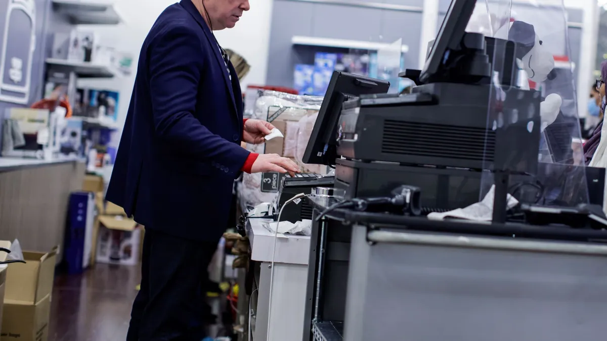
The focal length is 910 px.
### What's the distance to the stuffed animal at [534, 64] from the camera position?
2.38 m, roughly.

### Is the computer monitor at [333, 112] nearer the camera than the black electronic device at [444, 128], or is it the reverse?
Should be the black electronic device.

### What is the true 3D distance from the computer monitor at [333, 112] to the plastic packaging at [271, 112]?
The distance is about 0.81 m.

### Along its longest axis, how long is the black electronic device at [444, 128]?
It comes to about 0.47 m.

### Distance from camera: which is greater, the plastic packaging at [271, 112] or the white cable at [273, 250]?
The plastic packaging is more distant.

